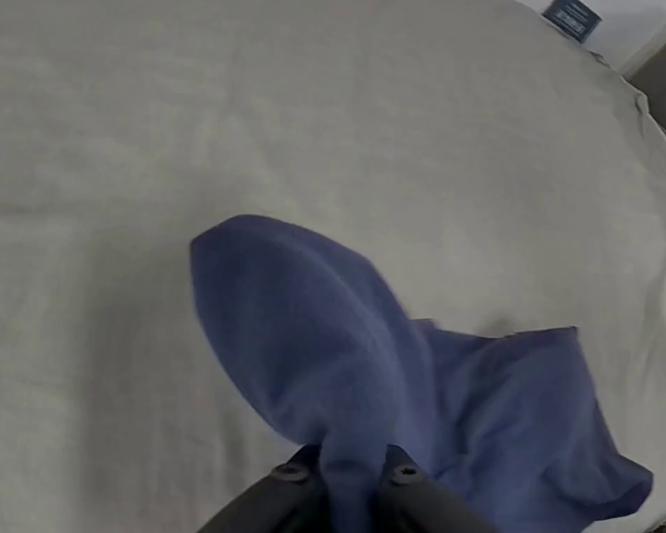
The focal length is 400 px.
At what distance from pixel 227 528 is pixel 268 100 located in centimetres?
32.7

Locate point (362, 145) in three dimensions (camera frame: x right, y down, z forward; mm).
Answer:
(25, -108, 345)

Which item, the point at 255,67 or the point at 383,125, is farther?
the point at 383,125

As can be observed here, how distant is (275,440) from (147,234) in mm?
152

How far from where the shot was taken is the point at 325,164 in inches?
12.59

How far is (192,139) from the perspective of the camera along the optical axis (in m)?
0.284

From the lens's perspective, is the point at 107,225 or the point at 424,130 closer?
the point at 107,225

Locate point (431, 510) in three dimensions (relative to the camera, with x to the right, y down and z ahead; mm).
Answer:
(20, 52, 72)

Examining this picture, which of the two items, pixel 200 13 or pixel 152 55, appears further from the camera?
pixel 200 13

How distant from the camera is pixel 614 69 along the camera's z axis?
1.014 m

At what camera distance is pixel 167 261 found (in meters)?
0.241

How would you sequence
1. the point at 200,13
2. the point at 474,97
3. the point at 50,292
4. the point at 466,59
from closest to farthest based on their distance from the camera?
the point at 50,292 → the point at 200,13 → the point at 474,97 → the point at 466,59

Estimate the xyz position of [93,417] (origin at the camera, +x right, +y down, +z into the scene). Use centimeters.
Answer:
(-13.5, 8.3, 18.7)

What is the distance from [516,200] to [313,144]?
231 mm

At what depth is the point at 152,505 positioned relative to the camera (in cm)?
17.9

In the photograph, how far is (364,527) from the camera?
82mm

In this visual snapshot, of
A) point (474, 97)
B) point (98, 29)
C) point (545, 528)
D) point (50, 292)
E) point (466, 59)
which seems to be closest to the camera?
point (50, 292)

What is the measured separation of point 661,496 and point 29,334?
628 mm

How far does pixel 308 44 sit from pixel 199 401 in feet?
1.182

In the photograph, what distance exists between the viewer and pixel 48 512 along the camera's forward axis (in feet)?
0.506

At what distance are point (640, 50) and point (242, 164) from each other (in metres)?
1.389

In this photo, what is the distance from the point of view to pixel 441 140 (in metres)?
0.392

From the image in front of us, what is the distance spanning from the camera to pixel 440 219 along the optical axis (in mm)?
342
